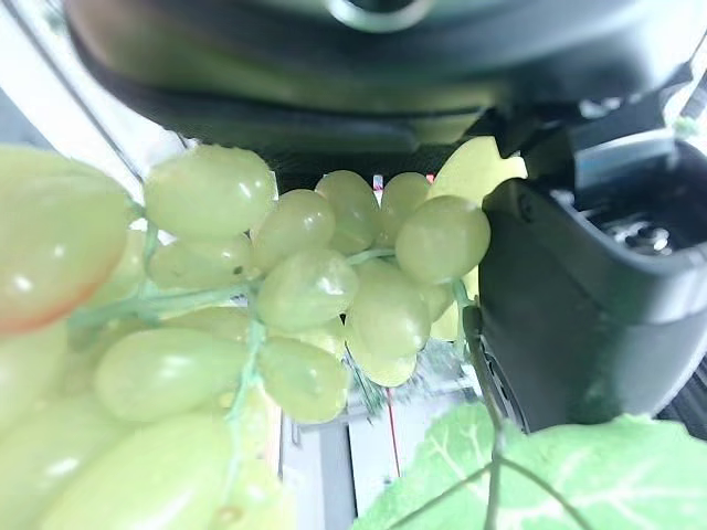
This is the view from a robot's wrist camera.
Depth estimate for point (234, 432), please.
=> 69 mm.
How far apart, point to point, are point (425, 29) and point (96, 189)?
=> 63 mm.
I'm trying to tell which is farther from the camera, point (425, 29) or point (96, 189).
=> Point (96, 189).
